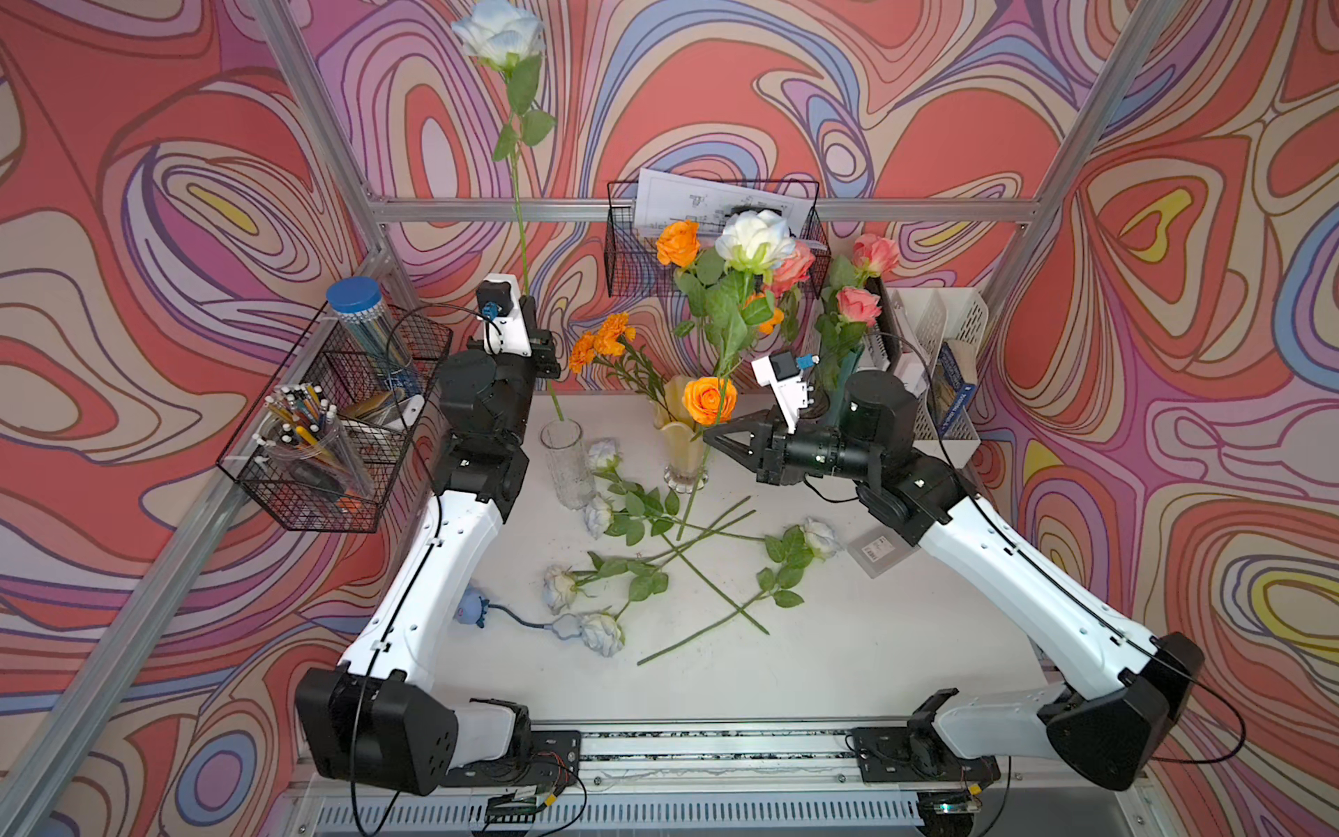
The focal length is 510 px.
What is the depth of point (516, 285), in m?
0.566
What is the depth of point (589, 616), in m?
0.844
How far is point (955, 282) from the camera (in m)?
1.053
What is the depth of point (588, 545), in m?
0.973
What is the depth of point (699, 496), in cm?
103.9
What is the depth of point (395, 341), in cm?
78.0
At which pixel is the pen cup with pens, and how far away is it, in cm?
(307, 442), 60.4 cm
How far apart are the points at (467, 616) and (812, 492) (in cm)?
61.3
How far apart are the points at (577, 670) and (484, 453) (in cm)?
45.6
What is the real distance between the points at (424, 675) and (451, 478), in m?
0.189
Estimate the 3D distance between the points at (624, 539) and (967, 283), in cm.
87.2
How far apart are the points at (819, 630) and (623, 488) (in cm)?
44.0
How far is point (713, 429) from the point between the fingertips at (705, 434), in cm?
1.6
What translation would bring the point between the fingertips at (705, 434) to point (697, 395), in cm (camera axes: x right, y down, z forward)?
-0.8, -5.3, 4.0
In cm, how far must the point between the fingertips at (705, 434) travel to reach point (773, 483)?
10.9
